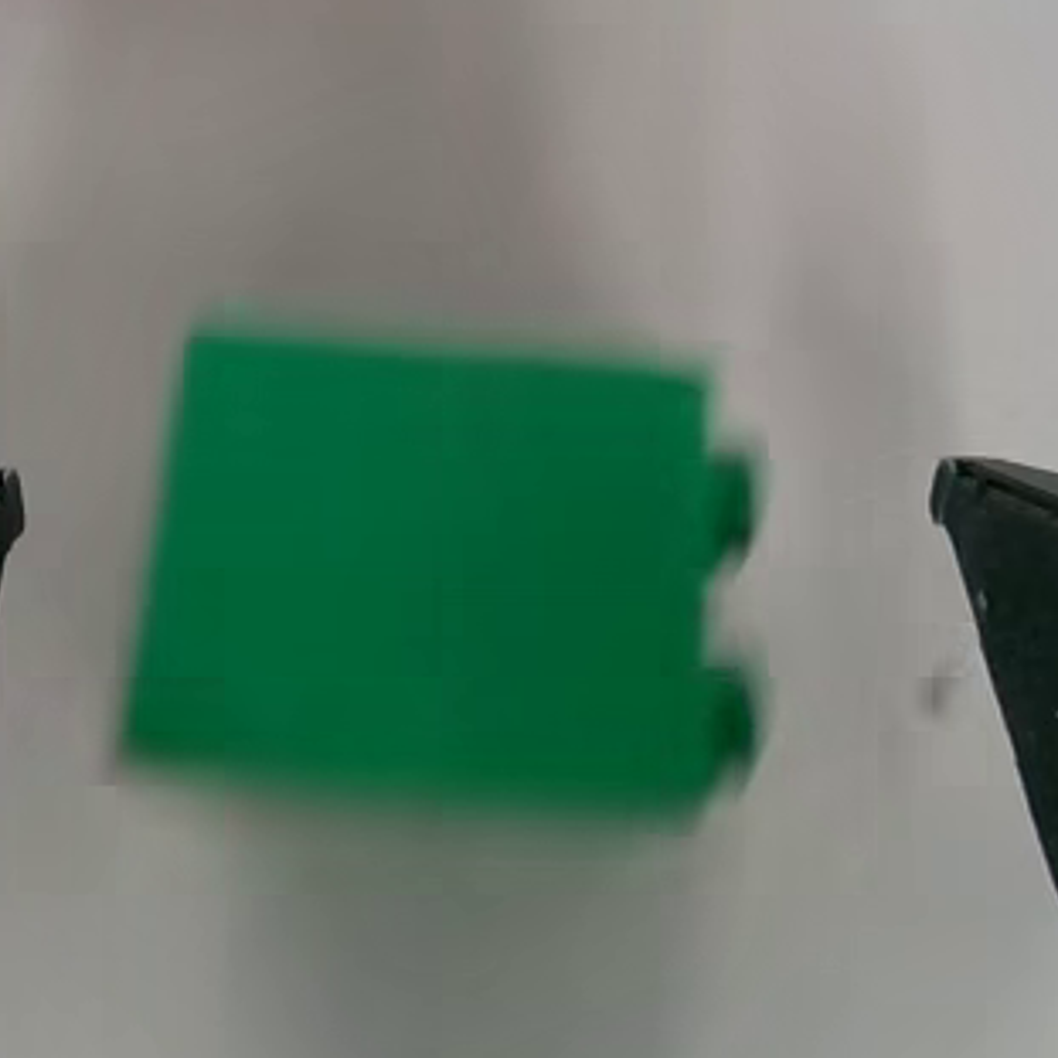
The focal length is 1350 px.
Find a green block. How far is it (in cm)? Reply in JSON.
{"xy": [430, 573], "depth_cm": 9.8}
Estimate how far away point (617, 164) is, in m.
0.145
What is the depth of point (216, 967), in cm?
10.9
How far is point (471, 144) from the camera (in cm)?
14.6
